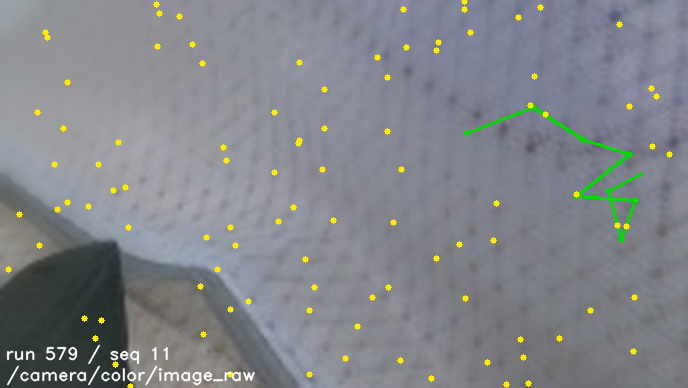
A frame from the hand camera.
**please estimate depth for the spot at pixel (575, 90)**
Maybe 16.5 centimeters.

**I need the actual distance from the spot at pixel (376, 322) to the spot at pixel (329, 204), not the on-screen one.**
Estimated: 3.2 centimeters.

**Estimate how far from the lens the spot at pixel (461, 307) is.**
About 16.7 centimeters.

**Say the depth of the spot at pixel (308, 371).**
Roughly 16.5 centimeters.

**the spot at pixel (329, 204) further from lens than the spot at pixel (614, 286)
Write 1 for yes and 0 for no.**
1

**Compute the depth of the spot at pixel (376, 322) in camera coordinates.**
It's 17.1 centimeters away.

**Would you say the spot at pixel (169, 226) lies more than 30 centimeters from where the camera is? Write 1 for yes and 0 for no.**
0

